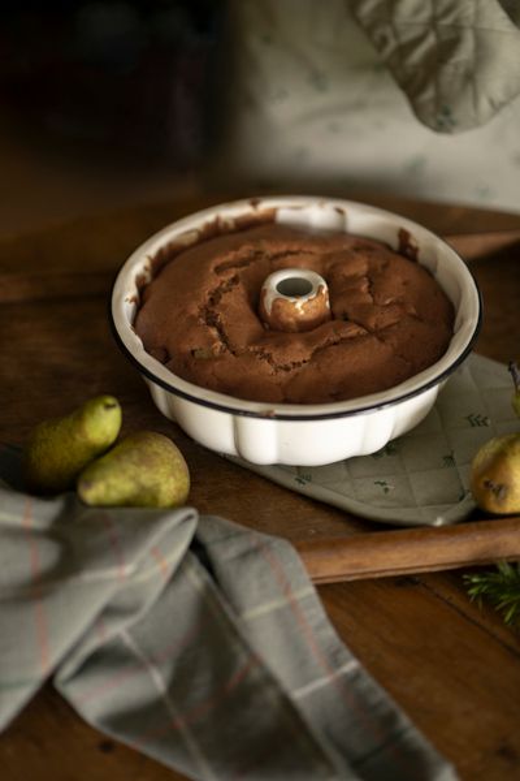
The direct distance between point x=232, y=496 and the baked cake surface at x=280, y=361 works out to 10 centimetres.
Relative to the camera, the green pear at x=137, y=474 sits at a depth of 102 centimetres.
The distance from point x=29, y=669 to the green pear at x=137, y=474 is 15 centimetres.
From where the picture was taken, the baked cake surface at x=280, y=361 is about 109 centimetres away.
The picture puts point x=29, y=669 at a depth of 94 centimetres.
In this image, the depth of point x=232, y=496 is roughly 109 centimetres.
